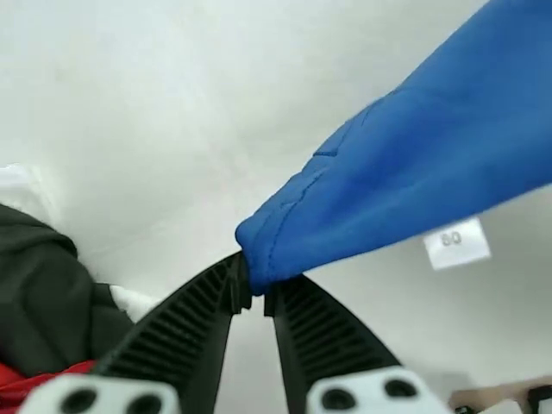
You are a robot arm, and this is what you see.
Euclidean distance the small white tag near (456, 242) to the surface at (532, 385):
0.11 metres
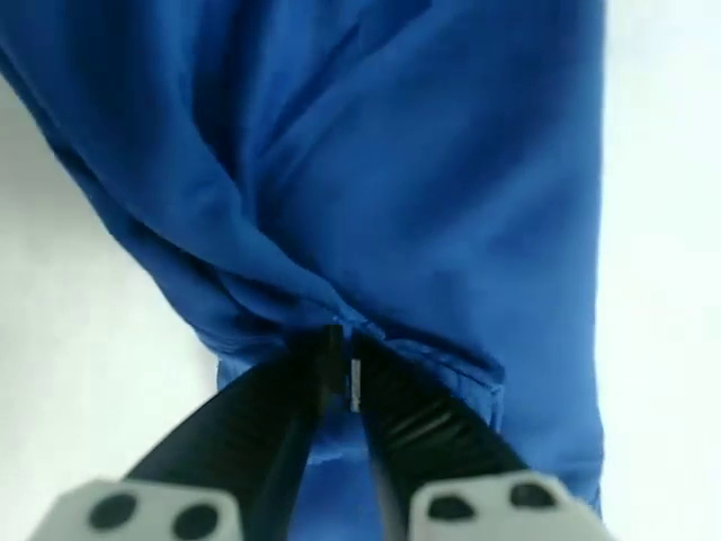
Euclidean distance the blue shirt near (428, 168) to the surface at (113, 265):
0.09 metres
